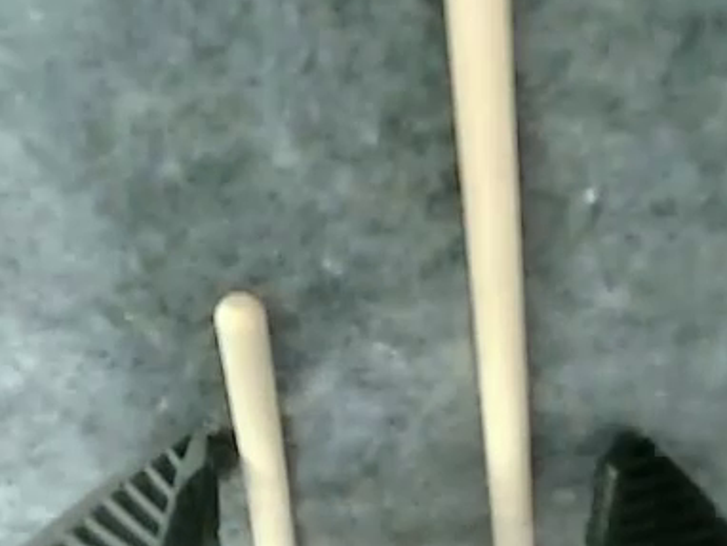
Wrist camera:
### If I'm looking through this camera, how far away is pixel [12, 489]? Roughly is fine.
roughly 12 cm

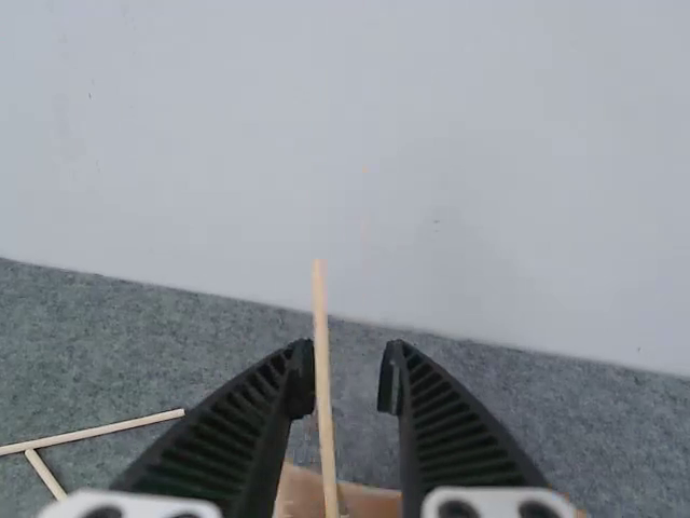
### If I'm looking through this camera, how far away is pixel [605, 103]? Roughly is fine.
roughly 31 cm

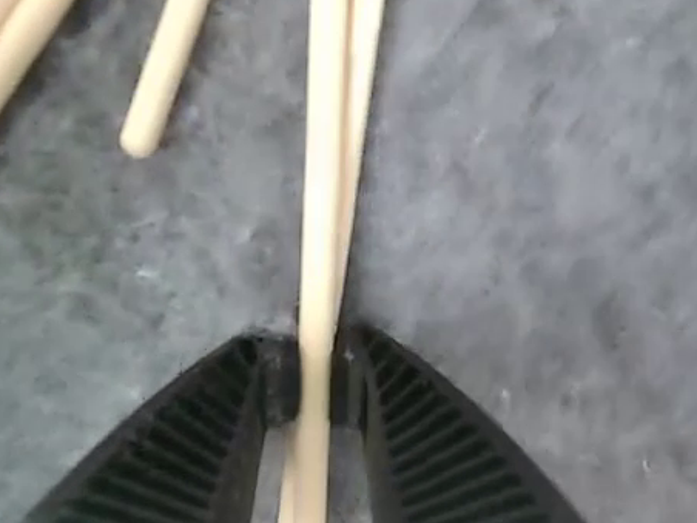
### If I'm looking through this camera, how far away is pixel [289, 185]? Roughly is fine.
roughly 11 cm

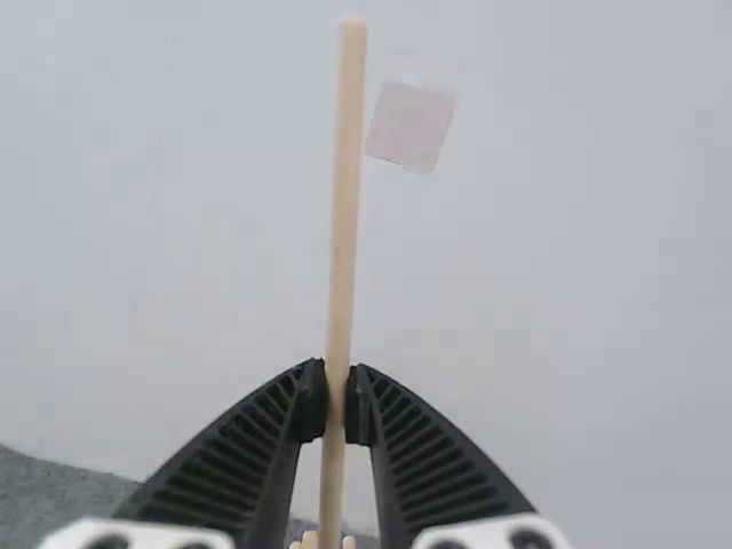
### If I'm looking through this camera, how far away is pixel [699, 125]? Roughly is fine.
roughly 40 cm

